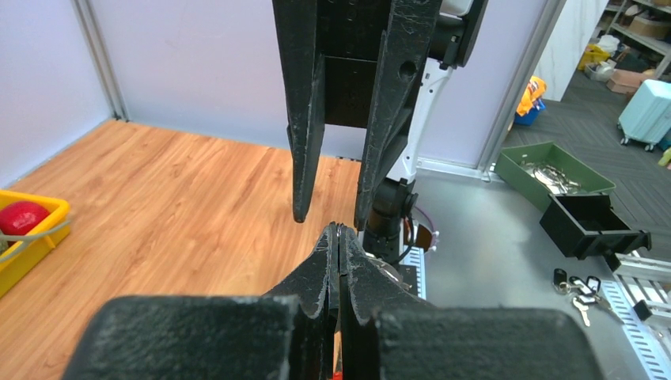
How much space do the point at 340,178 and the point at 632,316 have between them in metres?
0.614

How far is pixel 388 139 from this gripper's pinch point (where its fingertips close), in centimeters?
5.5

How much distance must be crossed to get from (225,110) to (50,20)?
0.402m

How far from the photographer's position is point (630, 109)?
10.281 ft

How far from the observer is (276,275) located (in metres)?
0.588

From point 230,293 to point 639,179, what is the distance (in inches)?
126.85

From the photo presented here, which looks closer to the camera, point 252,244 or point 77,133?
point 252,244

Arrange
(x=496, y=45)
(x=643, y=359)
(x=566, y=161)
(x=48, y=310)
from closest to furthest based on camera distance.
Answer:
(x=48, y=310)
(x=643, y=359)
(x=496, y=45)
(x=566, y=161)

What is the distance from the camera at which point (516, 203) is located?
816 millimetres

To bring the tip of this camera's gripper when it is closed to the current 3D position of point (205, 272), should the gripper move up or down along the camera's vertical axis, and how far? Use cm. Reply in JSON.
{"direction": "down", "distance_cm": 11.7}

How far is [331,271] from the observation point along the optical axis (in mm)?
96

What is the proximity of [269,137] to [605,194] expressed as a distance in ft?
2.746

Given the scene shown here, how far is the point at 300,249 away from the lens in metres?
0.638

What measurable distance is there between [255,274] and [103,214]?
0.334 m

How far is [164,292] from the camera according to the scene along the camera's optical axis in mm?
539

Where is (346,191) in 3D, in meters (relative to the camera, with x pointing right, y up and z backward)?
(0.012, 0.003, -0.785)

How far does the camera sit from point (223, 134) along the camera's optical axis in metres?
0.978

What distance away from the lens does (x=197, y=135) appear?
898 mm

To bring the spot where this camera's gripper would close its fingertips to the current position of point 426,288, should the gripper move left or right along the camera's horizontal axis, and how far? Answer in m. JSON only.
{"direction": "right", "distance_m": 0.150}

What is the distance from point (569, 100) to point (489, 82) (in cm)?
374.8

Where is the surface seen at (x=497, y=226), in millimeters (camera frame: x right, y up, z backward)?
(338, -73, -741)

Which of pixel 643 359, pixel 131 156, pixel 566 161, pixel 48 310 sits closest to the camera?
pixel 48 310

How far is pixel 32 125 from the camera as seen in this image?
29.06 inches

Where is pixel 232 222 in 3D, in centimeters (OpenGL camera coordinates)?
(-21.5, -5.8, -67.3)

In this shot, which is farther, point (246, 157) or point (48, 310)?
point (246, 157)

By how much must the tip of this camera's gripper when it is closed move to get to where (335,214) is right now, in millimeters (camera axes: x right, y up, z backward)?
(-12, -27, -574)

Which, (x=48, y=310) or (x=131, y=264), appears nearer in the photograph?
(x=48, y=310)
